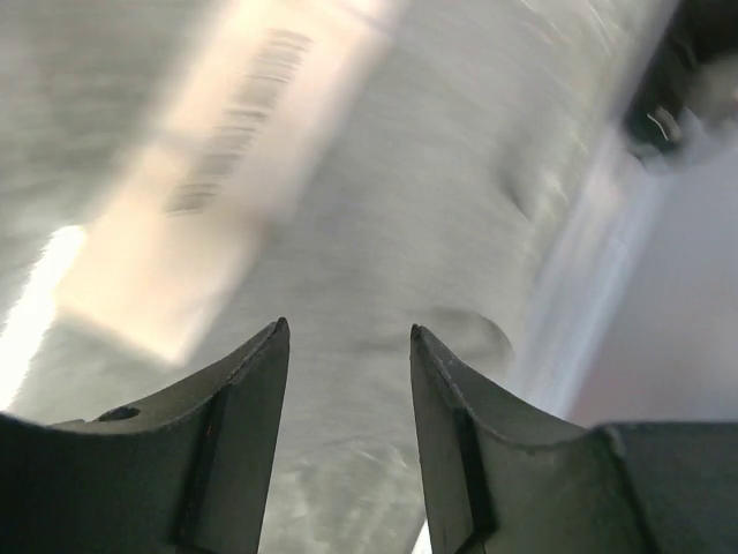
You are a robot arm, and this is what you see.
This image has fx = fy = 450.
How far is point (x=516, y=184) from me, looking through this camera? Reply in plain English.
It's roughly 32.6cm from the lens.
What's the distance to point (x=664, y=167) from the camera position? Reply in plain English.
Estimated at 39.0cm.
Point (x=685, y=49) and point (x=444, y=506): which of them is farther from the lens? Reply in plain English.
The farther one is point (x=685, y=49).
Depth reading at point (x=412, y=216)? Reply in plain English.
Around 29.3cm.
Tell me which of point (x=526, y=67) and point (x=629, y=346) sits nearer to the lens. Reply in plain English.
It's point (x=526, y=67).
